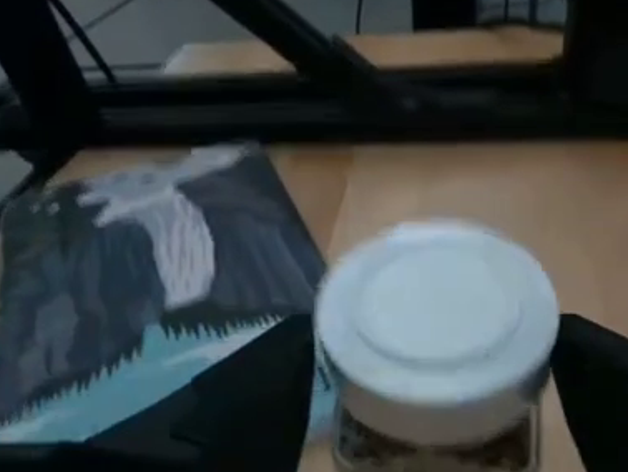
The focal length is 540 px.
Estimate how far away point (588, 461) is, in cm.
8.9
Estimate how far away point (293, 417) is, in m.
0.09
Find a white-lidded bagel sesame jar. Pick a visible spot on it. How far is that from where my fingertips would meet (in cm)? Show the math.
Where the fingertips would meet: pixel (434, 334), depth ≈ 10.9 cm
White-lidded bagel sesame jar: pixel (437, 301), depth ≈ 9.7 cm
Ahead = object depth - fingertip depth = 9.7 - 10.9 = -1.2 cm
Right of the fingertips ≈ -0.1 cm
Down from the fingertips ≈ -0.8 cm
Distance = √(ahead² + right² + down²) = √((-1.2)² + (-0.1)² + (-0.8)²) = 1.4 cm
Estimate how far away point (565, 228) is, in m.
0.27
